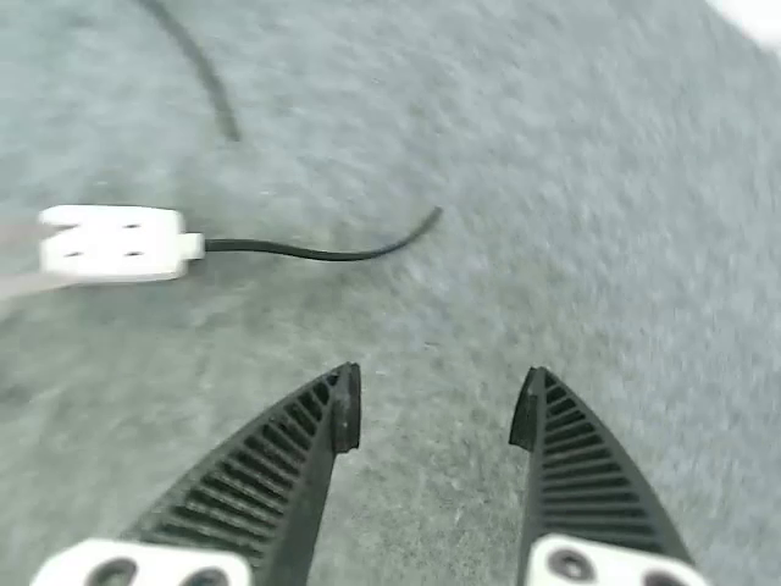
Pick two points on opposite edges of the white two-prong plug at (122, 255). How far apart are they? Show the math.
Real span: about 3.2 cm
Edge pixels: (122, 206), (122, 282)
Apparent span = 282 - 206 = 76 px
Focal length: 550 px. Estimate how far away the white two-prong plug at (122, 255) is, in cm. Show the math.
Depth = focal length * real span / apparent span = 550 * 3.2 / 76 = 23.2 cm
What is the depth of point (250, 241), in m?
0.258
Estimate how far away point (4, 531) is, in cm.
21.5
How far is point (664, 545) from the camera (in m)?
0.075
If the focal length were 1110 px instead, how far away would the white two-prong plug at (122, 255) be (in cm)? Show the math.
Depth = focal length * real span / apparent span = 1110 * 3.2 / 76 = 46.7 cm
